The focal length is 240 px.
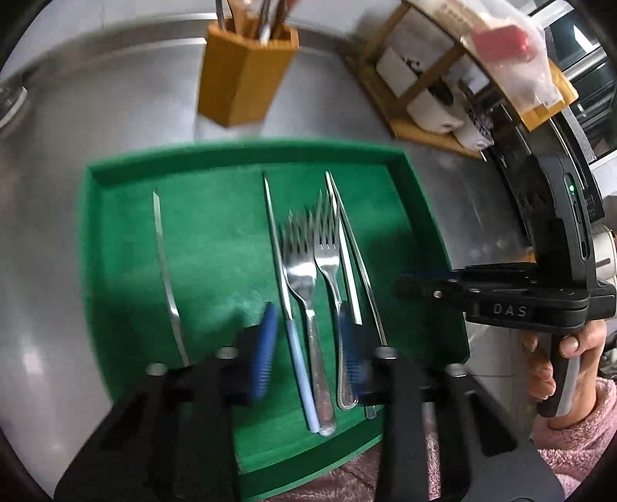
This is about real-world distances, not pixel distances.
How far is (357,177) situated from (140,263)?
0.22 meters

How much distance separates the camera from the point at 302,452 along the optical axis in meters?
0.14

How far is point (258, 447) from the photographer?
0.13 metres

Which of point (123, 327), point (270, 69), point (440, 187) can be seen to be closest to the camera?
point (123, 327)

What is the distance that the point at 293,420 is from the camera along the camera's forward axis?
0.491 feet

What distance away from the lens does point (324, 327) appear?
7.21 inches

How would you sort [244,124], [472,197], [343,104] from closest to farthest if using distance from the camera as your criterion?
[244,124] → [343,104] → [472,197]

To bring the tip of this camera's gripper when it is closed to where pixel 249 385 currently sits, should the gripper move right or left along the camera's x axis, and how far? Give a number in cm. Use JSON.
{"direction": "left", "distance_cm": 1.9}

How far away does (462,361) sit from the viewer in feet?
0.67

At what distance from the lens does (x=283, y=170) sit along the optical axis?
208 millimetres

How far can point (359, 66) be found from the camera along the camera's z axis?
337 millimetres

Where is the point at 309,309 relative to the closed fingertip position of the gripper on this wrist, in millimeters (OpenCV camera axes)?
(1, 12, 50)

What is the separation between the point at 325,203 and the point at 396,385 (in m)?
0.18

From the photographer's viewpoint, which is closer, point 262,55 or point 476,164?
point 262,55

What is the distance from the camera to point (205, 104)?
7.47 inches

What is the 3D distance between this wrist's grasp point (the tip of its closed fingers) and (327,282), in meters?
0.07

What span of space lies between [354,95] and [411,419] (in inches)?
15.97

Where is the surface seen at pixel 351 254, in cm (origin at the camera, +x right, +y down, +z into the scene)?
(3.9, 0.5, 21.3)

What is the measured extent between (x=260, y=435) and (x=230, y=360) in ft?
0.40

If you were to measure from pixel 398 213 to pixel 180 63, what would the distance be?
1.131 ft

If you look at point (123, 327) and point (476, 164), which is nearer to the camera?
point (123, 327)

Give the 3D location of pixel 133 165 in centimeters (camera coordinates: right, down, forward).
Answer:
(-12.9, -6.1, 13.2)

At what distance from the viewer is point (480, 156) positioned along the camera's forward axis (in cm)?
51.4

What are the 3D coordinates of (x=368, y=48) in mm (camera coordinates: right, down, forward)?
(105, -354, 297)

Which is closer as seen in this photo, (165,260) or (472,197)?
(165,260)

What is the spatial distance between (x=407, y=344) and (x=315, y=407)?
114 mm

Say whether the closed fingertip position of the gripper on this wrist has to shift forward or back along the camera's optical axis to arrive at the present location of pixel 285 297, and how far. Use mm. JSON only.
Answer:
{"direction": "forward", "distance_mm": 45}
